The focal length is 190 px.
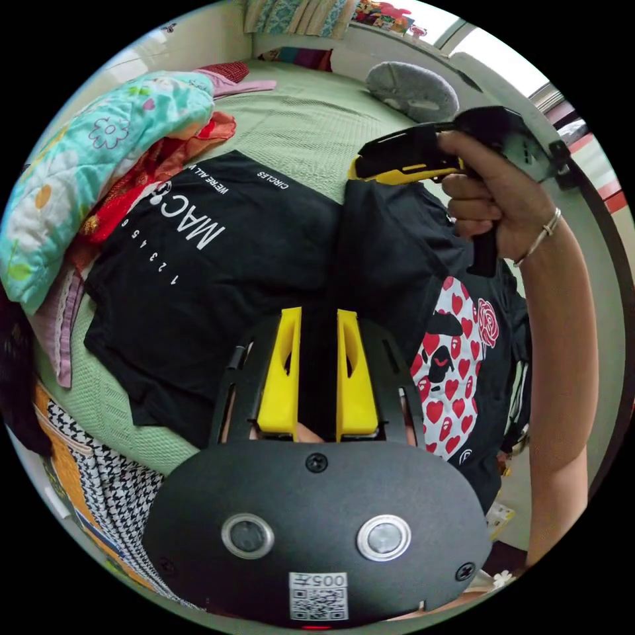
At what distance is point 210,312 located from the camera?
0.578ft

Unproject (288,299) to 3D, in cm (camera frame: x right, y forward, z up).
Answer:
(-3.2, 19.1, 2.4)

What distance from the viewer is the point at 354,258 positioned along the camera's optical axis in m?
0.208

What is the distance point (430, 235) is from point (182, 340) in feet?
1.283

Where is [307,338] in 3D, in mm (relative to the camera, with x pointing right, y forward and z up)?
(-12, 193, -17)

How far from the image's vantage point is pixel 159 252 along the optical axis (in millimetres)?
167

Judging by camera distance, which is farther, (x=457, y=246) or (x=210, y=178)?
(x=457, y=246)

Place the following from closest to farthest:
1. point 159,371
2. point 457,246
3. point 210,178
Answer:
1. point 159,371
2. point 210,178
3. point 457,246

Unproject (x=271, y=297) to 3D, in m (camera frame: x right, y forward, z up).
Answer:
(-0.049, 0.188, 0.026)

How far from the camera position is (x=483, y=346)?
27.4 centimetres

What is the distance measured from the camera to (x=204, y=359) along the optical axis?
175 millimetres

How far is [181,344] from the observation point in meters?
0.169

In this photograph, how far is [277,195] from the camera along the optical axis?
0.212m

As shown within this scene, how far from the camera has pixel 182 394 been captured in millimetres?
171

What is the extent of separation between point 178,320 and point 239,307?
0.073 m

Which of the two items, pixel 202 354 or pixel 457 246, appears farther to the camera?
pixel 457 246

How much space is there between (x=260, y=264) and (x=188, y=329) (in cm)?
10.6

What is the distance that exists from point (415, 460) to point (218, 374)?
0.192m

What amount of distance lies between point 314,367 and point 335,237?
0.156m

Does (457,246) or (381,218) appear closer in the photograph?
(381,218)

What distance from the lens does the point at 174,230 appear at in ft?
0.575

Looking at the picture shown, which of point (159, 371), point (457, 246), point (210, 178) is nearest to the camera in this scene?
point (159, 371)

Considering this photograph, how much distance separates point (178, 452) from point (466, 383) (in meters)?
0.464
